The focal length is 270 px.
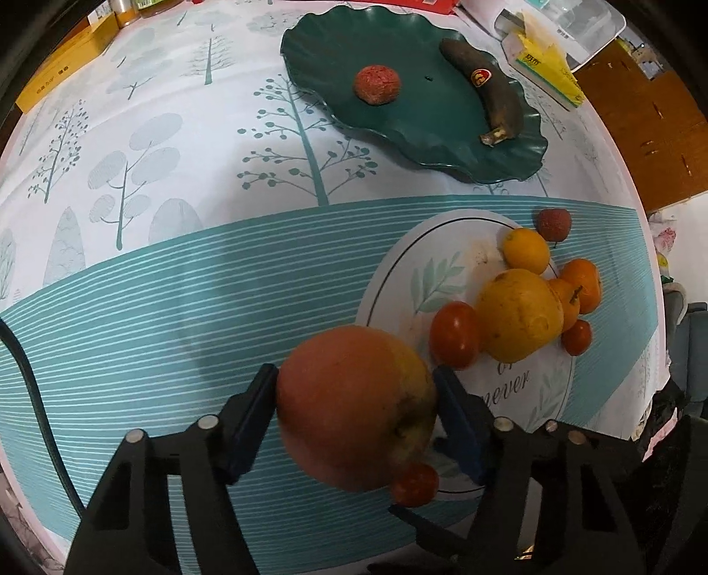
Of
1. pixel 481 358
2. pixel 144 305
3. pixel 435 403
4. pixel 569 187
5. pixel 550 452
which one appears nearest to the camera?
pixel 550 452

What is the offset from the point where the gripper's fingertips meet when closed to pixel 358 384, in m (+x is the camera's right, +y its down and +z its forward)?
(0.002, -0.008, -0.046)

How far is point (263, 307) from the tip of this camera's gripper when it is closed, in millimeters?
54

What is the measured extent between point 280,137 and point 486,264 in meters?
0.157

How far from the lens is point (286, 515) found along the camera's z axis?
120 mm

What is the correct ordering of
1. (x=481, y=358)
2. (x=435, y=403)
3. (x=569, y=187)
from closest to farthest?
1. (x=435, y=403)
2. (x=481, y=358)
3. (x=569, y=187)

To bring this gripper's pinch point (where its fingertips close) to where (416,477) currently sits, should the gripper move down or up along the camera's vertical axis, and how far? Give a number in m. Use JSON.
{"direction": "down", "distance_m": 0.059}

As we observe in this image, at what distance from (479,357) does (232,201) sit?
176 mm

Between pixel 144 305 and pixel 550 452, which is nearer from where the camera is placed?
pixel 550 452

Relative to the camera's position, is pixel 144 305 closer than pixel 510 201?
Yes

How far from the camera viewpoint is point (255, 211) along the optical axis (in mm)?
138

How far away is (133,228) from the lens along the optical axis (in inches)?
4.72

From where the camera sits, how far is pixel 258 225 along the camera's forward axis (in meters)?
0.137

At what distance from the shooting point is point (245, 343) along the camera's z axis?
5.08 inches

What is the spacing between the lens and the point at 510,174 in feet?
0.510

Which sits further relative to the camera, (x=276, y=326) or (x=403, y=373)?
(x=276, y=326)

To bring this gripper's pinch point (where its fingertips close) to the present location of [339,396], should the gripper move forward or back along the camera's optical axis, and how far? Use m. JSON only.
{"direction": "back", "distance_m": 0.047}

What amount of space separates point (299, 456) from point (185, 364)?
7.9 cm

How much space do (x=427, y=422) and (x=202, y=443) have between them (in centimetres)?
7.9

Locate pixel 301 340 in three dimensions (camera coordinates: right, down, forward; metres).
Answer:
(-0.026, 0.020, 0.136)

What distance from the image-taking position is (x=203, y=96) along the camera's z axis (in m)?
0.137

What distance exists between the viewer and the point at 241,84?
14.4 cm

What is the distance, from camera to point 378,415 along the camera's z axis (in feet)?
0.270

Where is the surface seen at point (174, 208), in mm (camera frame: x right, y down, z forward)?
(-103, -53, 127)

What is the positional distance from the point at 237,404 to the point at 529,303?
135mm

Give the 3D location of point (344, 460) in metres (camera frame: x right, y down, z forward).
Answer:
(-0.002, 0.055, 0.081)

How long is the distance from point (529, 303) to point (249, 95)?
22.2 centimetres
